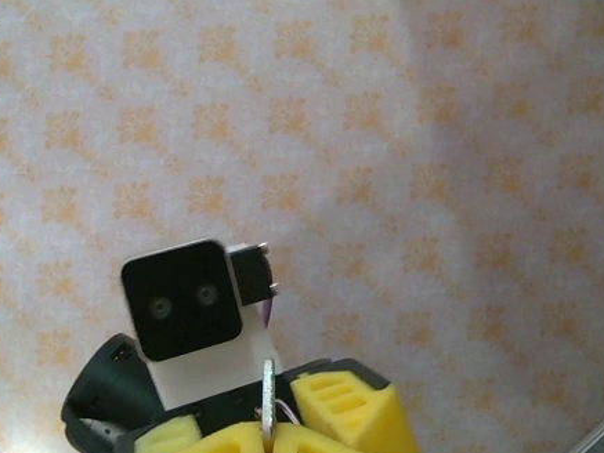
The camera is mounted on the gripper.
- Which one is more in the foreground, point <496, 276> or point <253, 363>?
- Point <253, 363>
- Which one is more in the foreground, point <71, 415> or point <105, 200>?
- Point <71, 415>
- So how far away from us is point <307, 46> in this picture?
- 67.8 centimetres
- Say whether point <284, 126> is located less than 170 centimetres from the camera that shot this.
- Yes
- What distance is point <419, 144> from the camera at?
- 69.1 centimetres
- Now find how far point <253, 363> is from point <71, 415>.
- 12.1 centimetres
